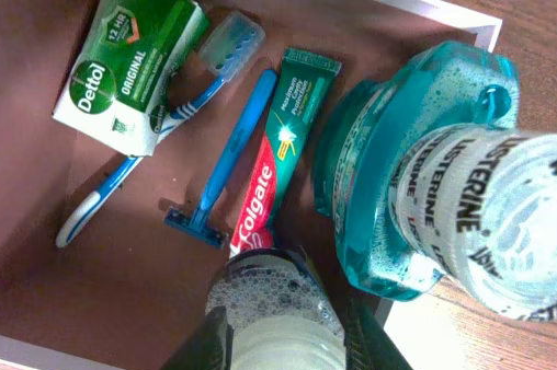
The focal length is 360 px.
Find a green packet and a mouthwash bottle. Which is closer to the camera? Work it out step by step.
Green packet: at (145, 33), depth ~ 18.1 cm
Mouthwash bottle: at (454, 87), depth ~ 9.3 cm
Comparison: 9.3 < 18.1
Closer: mouthwash bottle
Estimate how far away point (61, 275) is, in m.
0.231
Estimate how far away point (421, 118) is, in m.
0.094
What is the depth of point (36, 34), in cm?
17.4
